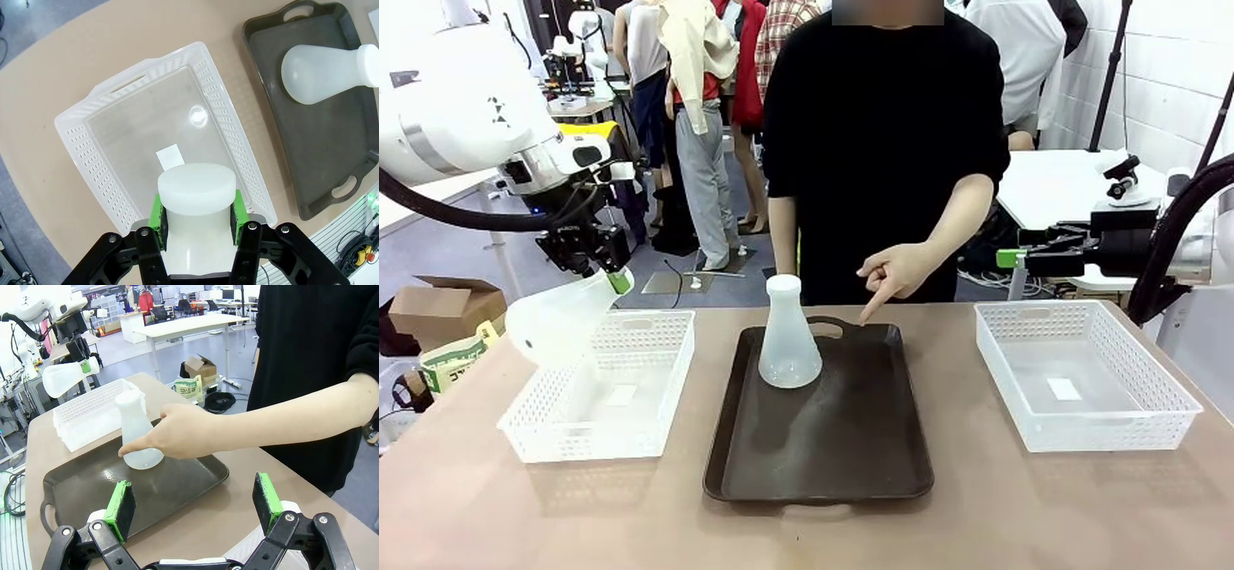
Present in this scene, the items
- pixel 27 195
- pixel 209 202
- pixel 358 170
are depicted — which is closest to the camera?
pixel 209 202

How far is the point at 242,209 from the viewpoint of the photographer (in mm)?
126

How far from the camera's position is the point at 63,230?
13.28 inches

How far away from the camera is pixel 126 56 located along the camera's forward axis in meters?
0.297

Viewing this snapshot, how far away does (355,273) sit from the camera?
67.4 cm

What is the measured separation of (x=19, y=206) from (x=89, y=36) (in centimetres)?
153.7

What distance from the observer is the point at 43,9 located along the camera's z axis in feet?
3.002

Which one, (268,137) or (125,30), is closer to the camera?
(125,30)

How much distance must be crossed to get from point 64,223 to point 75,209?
1.78 inches

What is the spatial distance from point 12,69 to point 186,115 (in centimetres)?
32.1

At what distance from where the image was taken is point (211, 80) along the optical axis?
0.267 meters

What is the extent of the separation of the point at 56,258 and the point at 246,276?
1816 mm

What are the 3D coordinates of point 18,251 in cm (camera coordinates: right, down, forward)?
(-143.8, 89.3, 124.2)

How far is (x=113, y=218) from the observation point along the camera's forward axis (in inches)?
10.56

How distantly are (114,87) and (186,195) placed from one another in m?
0.173

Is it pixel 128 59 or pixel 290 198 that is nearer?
pixel 128 59

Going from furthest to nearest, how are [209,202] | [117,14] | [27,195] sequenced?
[27,195]
[117,14]
[209,202]

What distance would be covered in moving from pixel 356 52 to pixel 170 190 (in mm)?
263

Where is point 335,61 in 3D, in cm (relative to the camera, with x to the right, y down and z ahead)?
(18.8, -10.9, 21.8)

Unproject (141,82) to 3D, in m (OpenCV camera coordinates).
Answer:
(-0.066, -0.088, 0.288)

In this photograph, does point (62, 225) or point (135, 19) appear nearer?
point (135, 19)

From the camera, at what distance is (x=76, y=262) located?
0.348 meters

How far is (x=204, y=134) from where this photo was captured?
1.100ft
